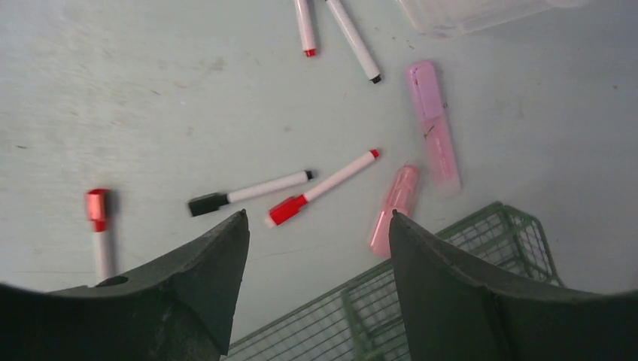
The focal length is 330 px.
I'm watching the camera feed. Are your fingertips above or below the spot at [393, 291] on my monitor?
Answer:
above
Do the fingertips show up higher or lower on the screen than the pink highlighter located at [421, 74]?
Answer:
lower
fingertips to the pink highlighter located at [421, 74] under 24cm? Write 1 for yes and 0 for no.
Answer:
1
